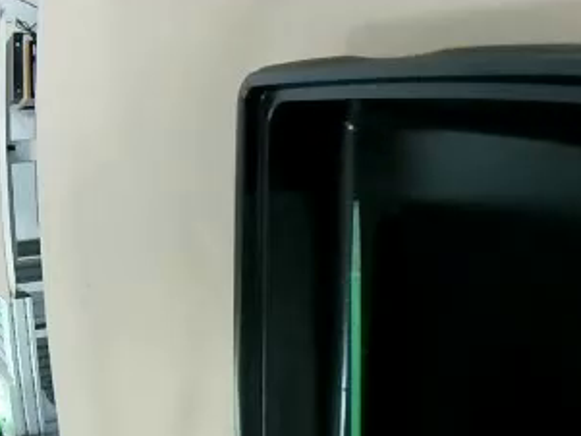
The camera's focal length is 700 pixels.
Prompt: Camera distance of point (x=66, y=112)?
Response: Point (x=66, y=112) sits about 43.1 cm away.

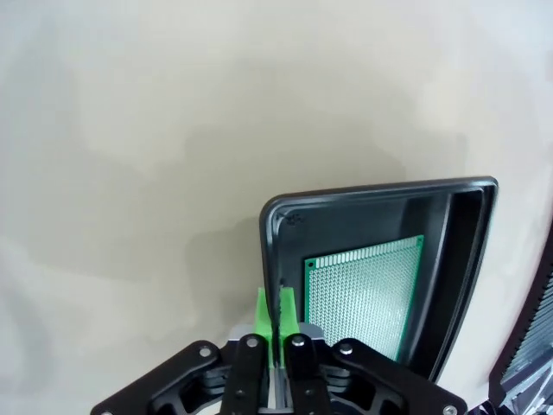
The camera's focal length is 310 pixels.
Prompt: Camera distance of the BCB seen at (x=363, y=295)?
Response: The BCB seen at (x=363, y=295) sits about 16.8 cm away.

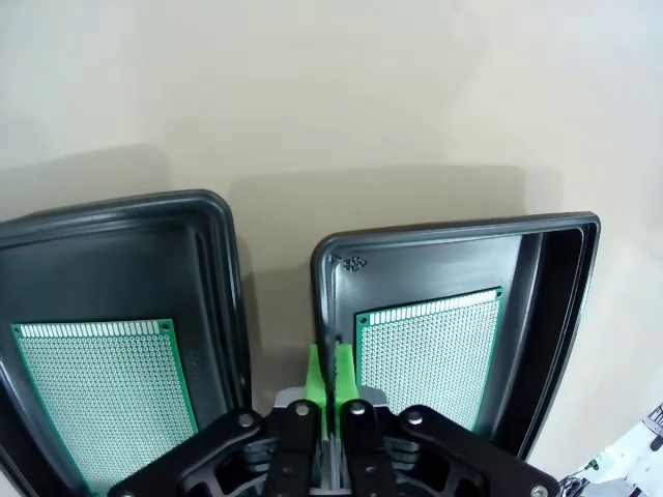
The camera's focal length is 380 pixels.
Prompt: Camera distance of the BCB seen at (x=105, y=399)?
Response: The BCB seen at (x=105, y=399) sits about 14.0 cm away.

